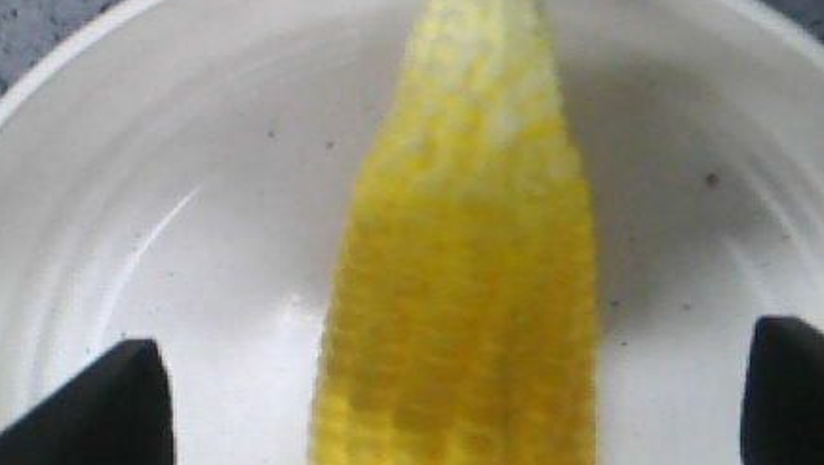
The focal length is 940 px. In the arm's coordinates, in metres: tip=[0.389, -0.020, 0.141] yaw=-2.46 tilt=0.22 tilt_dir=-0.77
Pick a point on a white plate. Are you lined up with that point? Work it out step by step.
White plate: pixel (155, 187)
Going straight down, the gripper lands at: (462, 354)
Error right in the image ≈ -0.056 m
Error up in the image ≈ 0.015 m
Image right, in the arm's axes = (cos(yaw), sin(yaw)) = (cos(-2.46), sin(-2.46)) = (-0.777, -0.630)
Image up, in the arm's axes = (-sin(yaw), cos(yaw)) = (0.630, -0.777)
Move = error right × image right + error up × image up = -0.056 × (-0.777, -0.630) + 0.015 × (0.630, -0.777) = (0.053, 0.024) m
Target = tip + move = (0.389, -0.020) + (0.053, 0.024) = (0.442, 0.004) m
Length of the move = √(0.053² + 0.024²) = 0.058 m
Lined up (within 0.02 m)? 0.058 ≥ 0.02, so no
